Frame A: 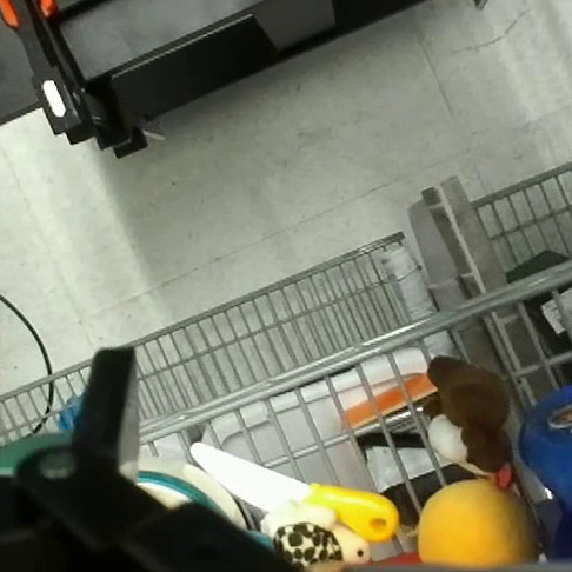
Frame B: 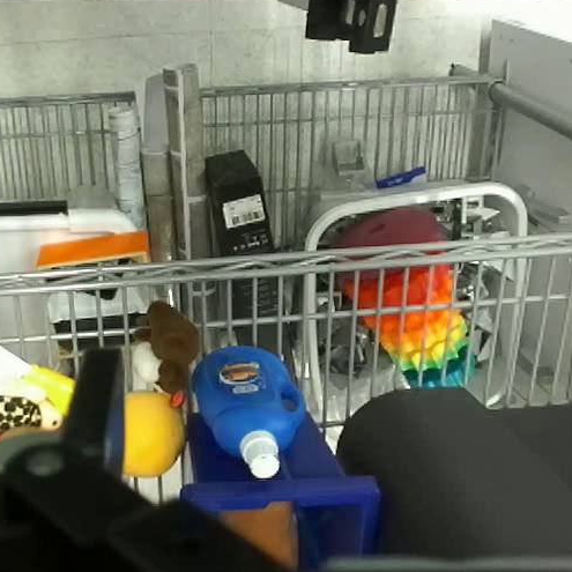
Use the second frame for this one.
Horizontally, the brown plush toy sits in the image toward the left.
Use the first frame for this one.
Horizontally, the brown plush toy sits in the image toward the right.
